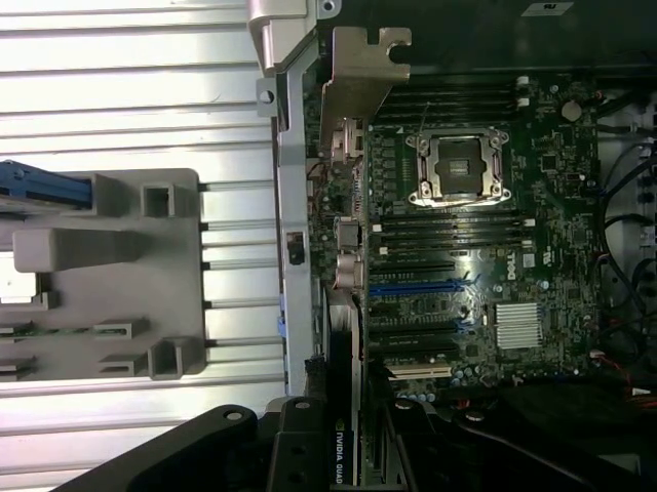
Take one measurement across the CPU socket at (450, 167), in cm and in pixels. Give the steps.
Physical size ≈ 8.2 cm
Edge pixels: (418, 169), (501, 166)
Apparent size = sqrt((501 - 418)^2 + (169 - 166)^2) = 83 px
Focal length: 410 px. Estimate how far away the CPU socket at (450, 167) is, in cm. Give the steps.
Depth = focal length * physical size / apparent size = 410 * 8.2 / 83 = 40.5 cm
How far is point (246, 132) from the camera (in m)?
0.407
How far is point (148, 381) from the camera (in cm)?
41.3
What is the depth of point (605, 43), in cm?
34.4
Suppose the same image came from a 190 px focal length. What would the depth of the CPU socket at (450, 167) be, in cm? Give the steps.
Depth = focal length * physical size / apparent size = 190 * 8.2 / 83 = 18.8 cm
